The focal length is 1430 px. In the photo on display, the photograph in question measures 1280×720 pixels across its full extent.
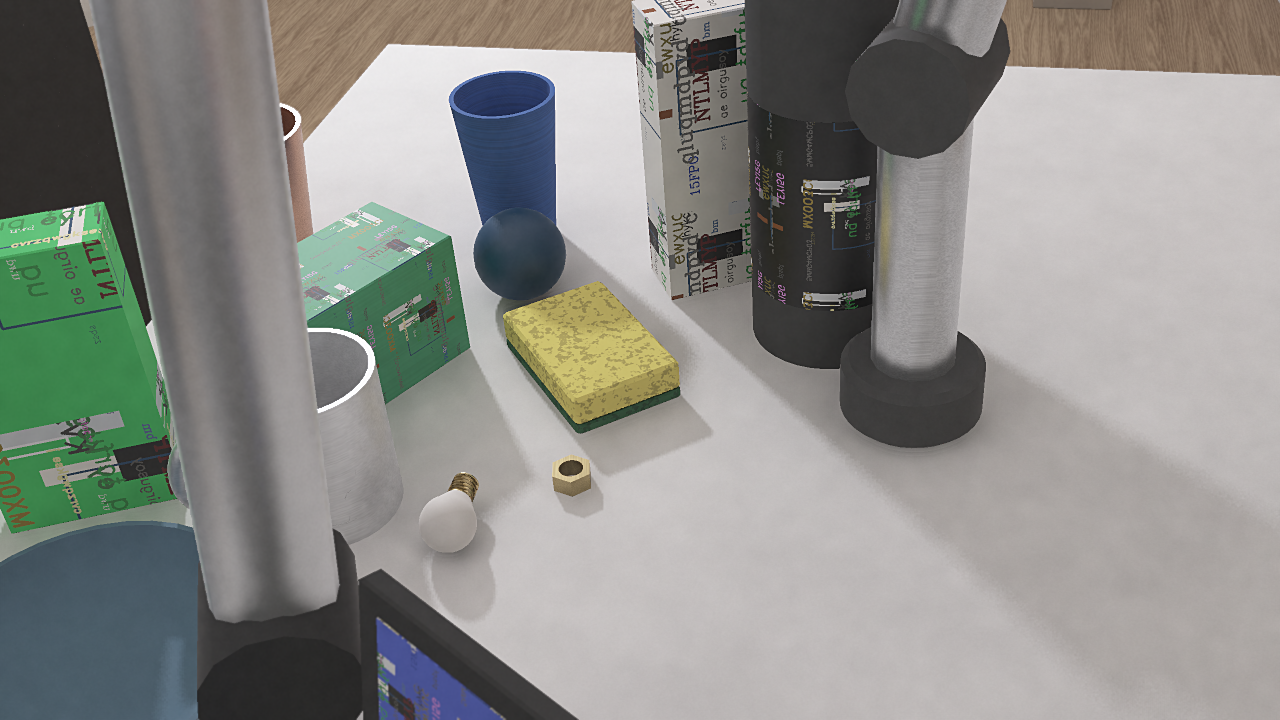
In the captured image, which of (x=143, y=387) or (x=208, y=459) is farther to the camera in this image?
(x=143, y=387)

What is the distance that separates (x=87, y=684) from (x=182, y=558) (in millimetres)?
72

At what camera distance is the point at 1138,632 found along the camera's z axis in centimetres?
64.1

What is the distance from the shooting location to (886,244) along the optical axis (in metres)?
0.703

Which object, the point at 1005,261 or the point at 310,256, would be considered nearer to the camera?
the point at 310,256

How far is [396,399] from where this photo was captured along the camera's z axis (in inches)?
32.14

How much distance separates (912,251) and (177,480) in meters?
0.372

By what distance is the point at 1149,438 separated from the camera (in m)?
0.745

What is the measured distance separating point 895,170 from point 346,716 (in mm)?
360

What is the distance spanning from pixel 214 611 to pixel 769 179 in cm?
40.0

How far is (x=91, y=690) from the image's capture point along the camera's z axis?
25.60 inches

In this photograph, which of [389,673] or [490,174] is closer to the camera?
[389,673]

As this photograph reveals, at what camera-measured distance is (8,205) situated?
1205 millimetres

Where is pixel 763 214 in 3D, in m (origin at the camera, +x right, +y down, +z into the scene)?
(0.067, -0.079, 0.775)

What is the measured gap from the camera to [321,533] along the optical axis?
1.493 ft

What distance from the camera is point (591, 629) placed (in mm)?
665

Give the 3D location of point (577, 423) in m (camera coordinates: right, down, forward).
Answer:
(-0.034, 0.034, 0.778)
